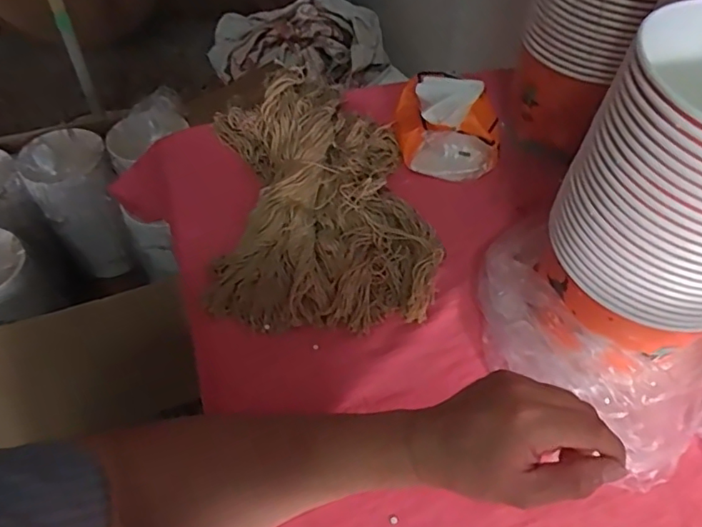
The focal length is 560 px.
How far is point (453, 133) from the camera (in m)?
0.648
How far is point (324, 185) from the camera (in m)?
0.601
